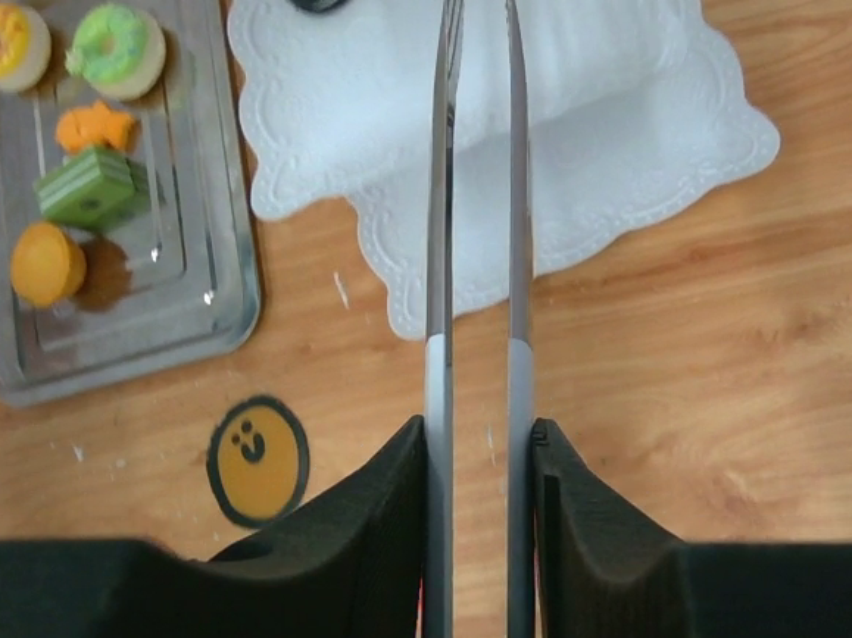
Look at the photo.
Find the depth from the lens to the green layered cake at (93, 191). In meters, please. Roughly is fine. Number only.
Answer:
0.46
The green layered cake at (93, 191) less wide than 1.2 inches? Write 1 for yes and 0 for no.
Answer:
0
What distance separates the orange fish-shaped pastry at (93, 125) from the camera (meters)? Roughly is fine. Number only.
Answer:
0.48
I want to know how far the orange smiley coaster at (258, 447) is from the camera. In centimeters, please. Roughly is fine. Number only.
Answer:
44
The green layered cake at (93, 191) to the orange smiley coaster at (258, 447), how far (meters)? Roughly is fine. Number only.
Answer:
0.23
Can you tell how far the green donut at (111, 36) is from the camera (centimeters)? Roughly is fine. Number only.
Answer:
46
